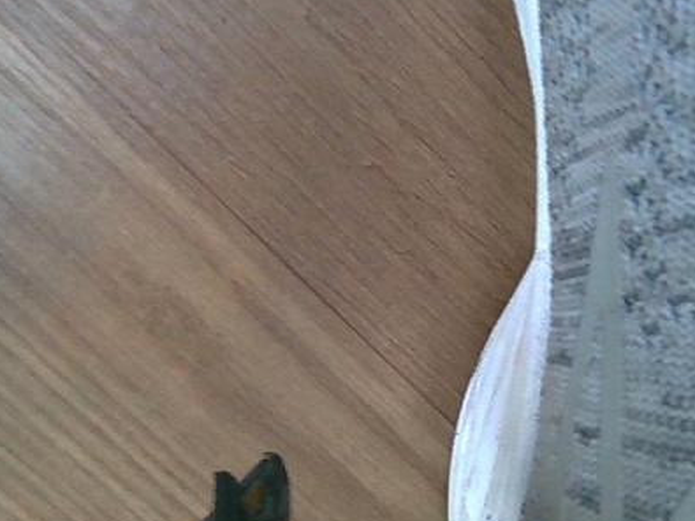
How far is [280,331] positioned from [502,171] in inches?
2.29

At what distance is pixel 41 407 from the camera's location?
0.165 m

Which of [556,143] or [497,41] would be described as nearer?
[556,143]

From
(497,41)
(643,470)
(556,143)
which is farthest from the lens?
(497,41)

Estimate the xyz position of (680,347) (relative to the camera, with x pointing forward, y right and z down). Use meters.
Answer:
(0.066, 0.032, 0.008)

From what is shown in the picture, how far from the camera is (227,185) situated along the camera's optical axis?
0.149 m

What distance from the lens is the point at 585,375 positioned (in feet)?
0.269

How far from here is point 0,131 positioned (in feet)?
0.497

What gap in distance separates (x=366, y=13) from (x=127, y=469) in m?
0.116

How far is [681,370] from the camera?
65 mm

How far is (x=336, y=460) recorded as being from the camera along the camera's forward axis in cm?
16.2

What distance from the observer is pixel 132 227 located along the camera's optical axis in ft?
0.502

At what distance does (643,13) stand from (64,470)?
0.516 ft

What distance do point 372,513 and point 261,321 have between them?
5.4 cm

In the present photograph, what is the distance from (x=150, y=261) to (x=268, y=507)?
0.084 metres

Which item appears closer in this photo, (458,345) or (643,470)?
(643,470)

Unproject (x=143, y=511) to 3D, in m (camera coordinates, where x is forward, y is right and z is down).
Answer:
(0.170, -0.050, 0.062)

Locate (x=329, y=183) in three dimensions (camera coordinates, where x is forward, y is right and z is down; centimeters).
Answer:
(14.7, -0.3, -1.5)

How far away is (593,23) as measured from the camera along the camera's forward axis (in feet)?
0.272

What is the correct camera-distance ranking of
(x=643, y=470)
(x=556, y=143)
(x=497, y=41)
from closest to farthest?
(x=643, y=470), (x=556, y=143), (x=497, y=41)

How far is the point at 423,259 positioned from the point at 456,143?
2.5 cm

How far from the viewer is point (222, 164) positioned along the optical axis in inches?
5.83
